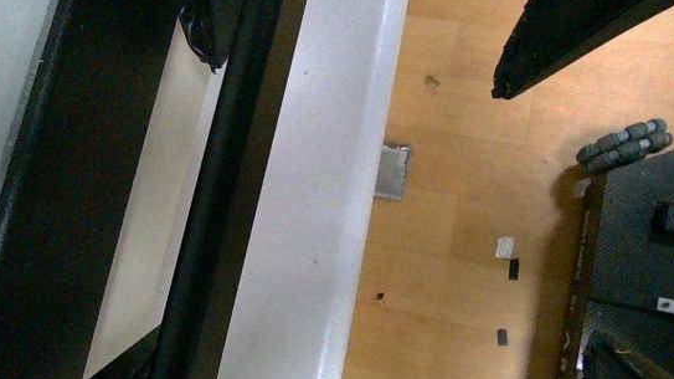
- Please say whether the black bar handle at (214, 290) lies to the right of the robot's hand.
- No.
